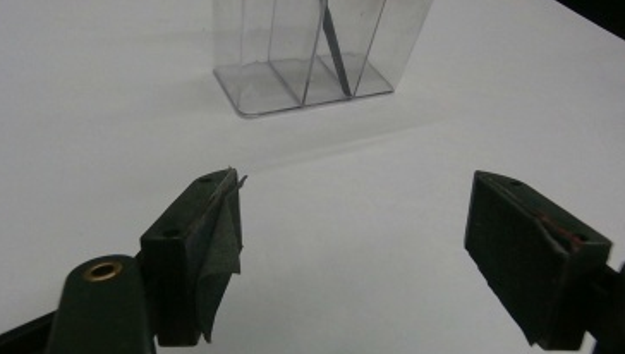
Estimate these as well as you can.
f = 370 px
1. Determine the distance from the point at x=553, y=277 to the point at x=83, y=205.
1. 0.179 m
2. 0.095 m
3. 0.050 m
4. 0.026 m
1. 0.179 m
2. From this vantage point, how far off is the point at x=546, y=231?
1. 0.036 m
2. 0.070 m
2. 0.070 m
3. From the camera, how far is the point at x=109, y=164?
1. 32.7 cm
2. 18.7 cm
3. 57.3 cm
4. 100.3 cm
2. 18.7 cm
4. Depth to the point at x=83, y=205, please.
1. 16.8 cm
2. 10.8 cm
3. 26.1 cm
1. 16.8 cm
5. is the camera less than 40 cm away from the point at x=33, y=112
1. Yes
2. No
1. Yes
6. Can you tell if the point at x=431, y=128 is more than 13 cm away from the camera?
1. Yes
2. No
1. Yes
